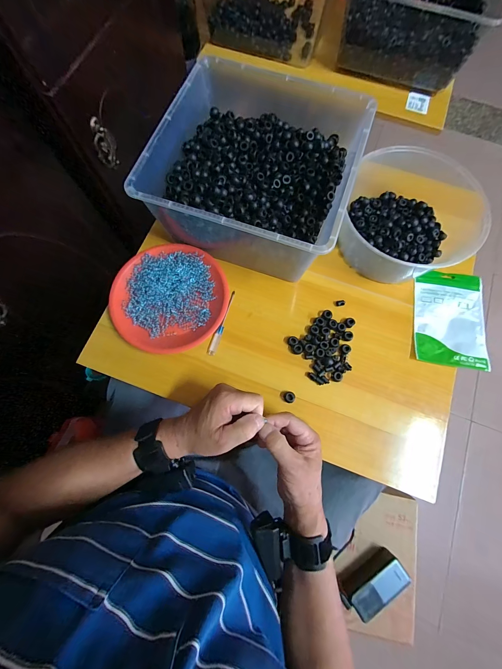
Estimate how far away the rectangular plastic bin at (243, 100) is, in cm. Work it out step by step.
Edges: (148, 141), (347, 205)
Physical span ≈ 36.4 cm
Span in the image = √((347 − 148)² + (205 − 141)²) = 209 px
Focal length ≈ 270 px
Depth = focal length × physical span ÷ span in the image = 270 × 36.4 ÷ 209 = 47.0 cm
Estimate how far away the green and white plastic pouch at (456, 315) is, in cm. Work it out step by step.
Edges: (451, 273), (452, 367)
Physical span ≈ 16.6 cm
Span in the image = √((452 − 451)² + (367 − 273)²) = 94 px
Depth = focal length × physical span ÷ span in the image = 270 × 16.6 ÷ 94 = 47.7 cm
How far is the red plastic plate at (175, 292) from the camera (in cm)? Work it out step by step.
Edges: (108, 298), (229, 298)
Physical span ≈ 21.2 cm
Span in the image = 229 − 108 = 121 px
Depth = focal length × physical span ÷ span in the image = 270 × 21.2 ÷ 121 = 47.3 cm
